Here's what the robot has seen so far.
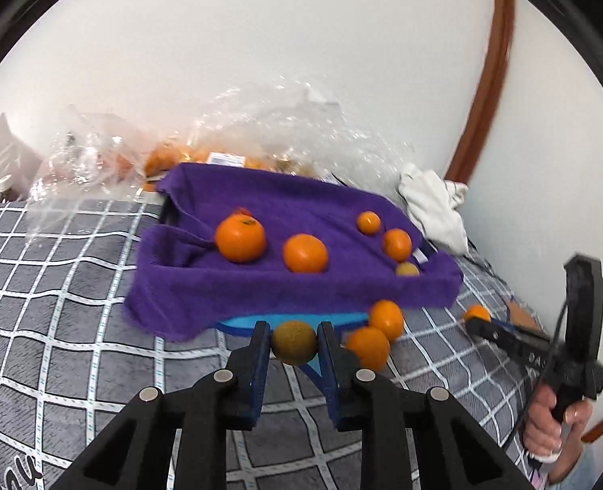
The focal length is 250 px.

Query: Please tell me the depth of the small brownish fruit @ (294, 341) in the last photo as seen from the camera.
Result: 0.104 metres
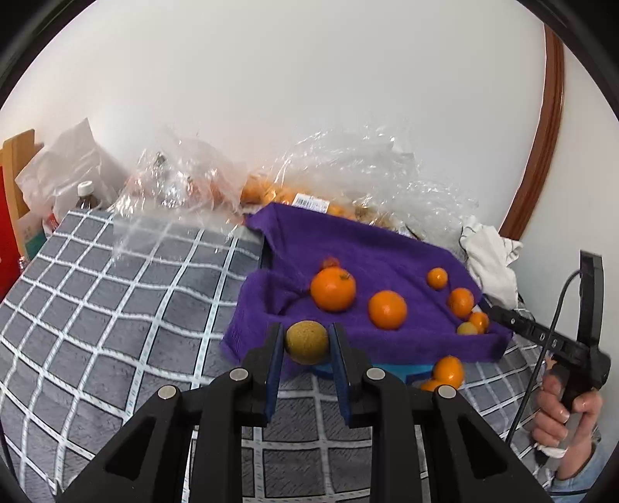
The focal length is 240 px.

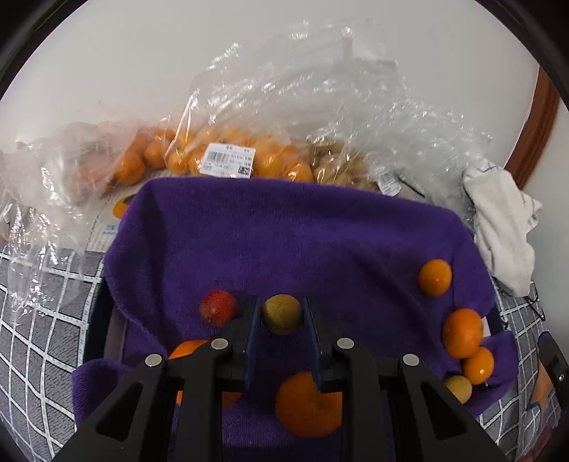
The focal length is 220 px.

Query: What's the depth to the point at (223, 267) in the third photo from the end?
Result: 0.196 metres
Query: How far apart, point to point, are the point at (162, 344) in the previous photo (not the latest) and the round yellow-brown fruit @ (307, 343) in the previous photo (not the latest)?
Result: 0.113 metres
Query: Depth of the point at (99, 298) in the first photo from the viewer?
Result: 0.131 metres
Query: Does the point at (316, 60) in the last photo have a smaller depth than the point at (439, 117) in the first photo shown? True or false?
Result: true
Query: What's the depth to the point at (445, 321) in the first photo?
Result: 0.237 metres
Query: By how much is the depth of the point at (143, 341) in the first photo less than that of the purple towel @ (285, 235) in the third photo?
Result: 0.058 metres
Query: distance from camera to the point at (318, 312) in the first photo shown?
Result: 0.189 metres
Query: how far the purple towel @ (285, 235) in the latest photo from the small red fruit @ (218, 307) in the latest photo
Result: 0.086 metres
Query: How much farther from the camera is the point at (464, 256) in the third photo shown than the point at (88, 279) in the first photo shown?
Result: 0.036 metres
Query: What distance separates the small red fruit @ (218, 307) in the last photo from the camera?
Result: 0.119 metres
